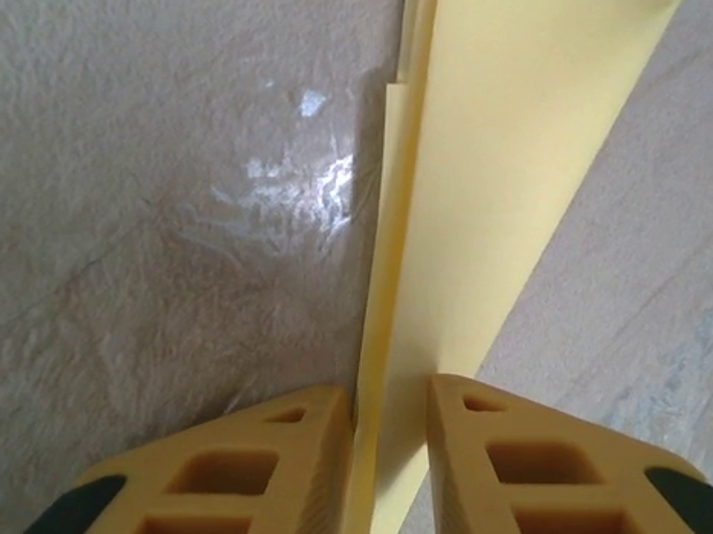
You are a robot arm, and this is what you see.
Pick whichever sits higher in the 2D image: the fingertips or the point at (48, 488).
In the 2D image, the fingertips appear higher than the point at (48, 488).
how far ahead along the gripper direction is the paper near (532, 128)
The paper near (532, 128): 2.2 cm.
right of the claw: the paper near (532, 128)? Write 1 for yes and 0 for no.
1
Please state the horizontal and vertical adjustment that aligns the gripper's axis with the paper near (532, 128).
Move the gripper 2.5 cm right and 3.8 cm up.
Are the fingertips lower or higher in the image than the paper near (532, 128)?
In the image, the fingertips appear lower than the paper near (532, 128).
